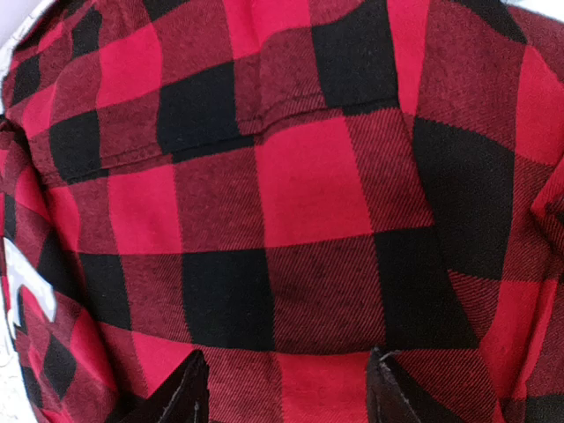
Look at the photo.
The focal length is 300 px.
For the TCP to aim directly at the shirt @ (285, 189), the required in-plane correction is 0.1 cm left and 5.2 cm up.
In the pointing direction, the distance still to close between the jaws and the shirt @ (285, 189) is 2.9 cm.
